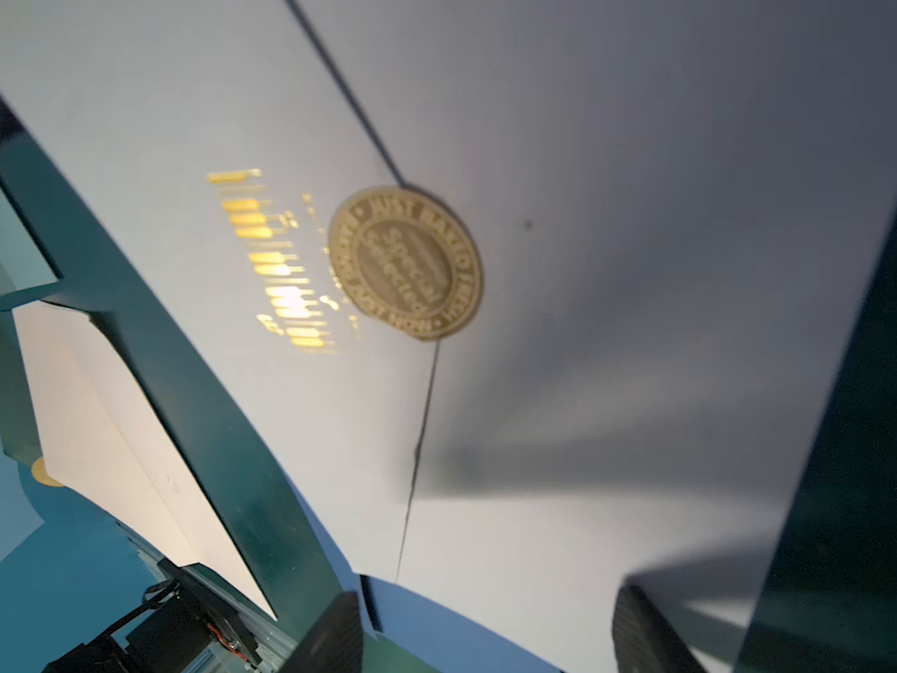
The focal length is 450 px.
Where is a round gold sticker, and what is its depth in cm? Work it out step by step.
Position in the image: (406, 261)
Endpoints: (330, 222), (481, 295)
Span in pixels = √((481 − 330)² + (295 − 222)²) = 168 px
Real span ≈ 3.2 cm
Depth = focal length × real span / span in pixels = 450 × 3.2 / 168 = 8.6 cm
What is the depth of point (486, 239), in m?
0.071
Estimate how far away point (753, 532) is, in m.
0.072
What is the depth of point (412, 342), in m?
0.093
